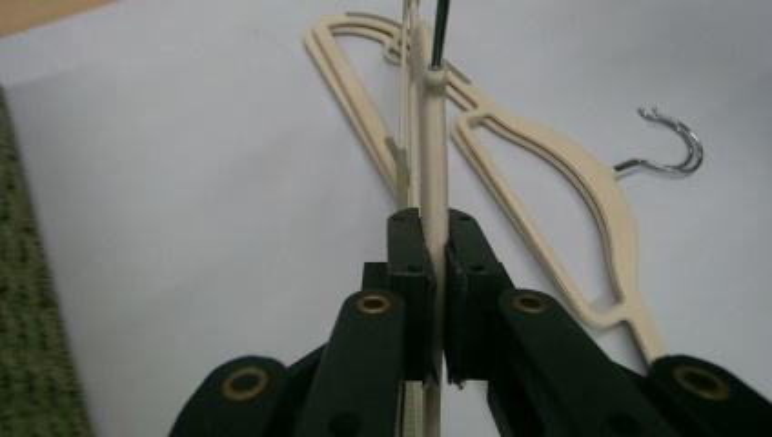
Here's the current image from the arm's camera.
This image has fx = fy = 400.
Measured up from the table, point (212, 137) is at 0.0 cm.
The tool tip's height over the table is 10.3 cm.
